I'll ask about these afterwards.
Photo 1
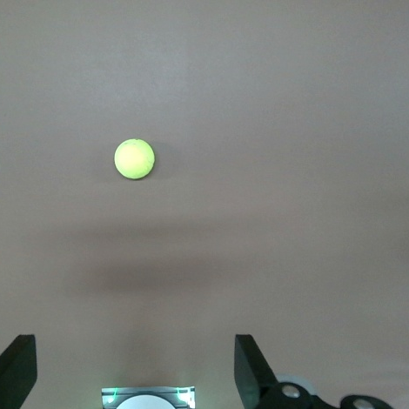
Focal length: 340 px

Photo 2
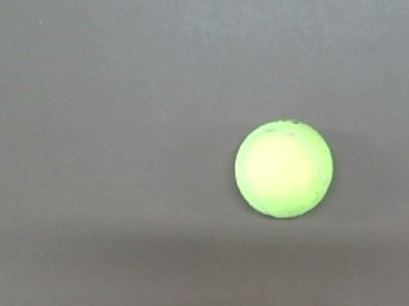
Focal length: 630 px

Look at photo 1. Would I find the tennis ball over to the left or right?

Left.

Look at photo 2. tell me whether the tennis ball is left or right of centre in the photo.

Right.

